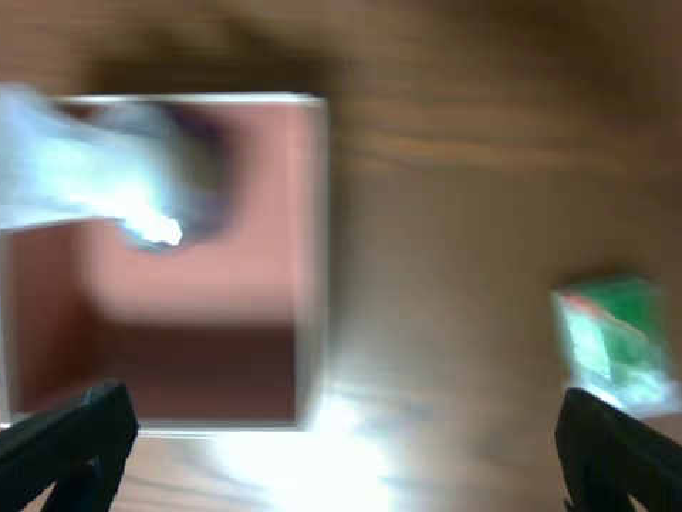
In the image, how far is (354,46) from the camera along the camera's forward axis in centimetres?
32.9

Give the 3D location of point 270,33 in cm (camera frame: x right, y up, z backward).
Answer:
(-5.1, 16.0, -33.0)

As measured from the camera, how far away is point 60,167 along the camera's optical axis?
7.40 inches

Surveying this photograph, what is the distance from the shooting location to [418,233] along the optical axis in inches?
13.39

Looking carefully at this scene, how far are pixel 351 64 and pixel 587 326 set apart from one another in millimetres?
246

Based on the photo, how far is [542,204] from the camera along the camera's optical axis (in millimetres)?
334

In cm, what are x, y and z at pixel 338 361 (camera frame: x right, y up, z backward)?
(-0.2, -8.1, -35.3)

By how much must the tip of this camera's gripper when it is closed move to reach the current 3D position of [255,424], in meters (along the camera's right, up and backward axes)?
(-0.052, -0.068, -0.186)

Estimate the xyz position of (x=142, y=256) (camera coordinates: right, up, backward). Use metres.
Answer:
(-0.151, -0.001, -0.349)

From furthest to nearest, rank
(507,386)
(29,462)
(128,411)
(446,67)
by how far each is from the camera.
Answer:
(507,386), (446,67), (128,411), (29,462)

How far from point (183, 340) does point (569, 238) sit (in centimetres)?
29.8

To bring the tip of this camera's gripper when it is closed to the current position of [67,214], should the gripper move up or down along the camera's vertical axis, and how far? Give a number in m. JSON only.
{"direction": "up", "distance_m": 0.053}

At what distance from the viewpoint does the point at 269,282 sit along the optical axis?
1.139 feet

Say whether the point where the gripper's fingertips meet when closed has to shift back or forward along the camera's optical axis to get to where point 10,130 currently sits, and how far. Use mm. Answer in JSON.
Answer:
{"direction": "forward", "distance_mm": 80}

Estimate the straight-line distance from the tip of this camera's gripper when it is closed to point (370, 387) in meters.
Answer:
0.268

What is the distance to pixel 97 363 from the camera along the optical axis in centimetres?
35.9

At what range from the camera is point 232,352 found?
354mm

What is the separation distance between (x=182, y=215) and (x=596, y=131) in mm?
288

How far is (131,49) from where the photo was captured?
1.097ft

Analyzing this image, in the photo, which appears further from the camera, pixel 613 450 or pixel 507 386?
pixel 507 386

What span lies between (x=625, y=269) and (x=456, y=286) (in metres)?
0.124

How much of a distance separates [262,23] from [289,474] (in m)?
0.341

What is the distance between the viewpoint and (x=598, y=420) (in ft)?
0.261

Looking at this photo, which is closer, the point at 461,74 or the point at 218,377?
the point at 461,74

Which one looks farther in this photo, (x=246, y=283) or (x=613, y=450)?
(x=246, y=283)

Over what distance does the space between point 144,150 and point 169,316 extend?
0.528 ft

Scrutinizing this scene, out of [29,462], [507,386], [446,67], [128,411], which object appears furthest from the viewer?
[507,386]
